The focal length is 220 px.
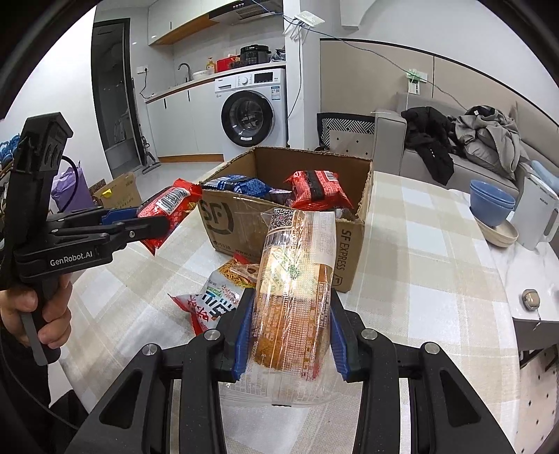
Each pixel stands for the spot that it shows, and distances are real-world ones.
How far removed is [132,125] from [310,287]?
3293 millimetres

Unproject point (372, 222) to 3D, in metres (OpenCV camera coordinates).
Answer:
(0.149, -0.035, 0.363)

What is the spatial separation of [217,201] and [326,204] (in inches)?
5.01

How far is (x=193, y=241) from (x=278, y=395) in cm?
30.3

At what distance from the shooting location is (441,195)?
45.0 cm

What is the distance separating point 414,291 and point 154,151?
3.267 meters

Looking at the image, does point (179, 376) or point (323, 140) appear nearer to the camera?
point (179, 376)

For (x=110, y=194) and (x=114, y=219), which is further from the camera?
(x=110, y=194)

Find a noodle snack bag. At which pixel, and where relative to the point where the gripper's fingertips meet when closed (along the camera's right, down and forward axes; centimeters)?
(217, 297), offset (-7.7, 2.2, 8.2)

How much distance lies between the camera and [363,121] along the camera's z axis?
5.639 ft

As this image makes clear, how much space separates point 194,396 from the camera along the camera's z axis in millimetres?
46

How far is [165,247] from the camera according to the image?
32.8 centimetres

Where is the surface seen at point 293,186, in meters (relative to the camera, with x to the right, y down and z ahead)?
(0.005, -0.064, 0.242)

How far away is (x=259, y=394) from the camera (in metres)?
0.088

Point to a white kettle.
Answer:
[538, 213]

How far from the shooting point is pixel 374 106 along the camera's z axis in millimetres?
1626

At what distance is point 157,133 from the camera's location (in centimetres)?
218.6

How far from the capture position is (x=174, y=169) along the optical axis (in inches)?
86.11
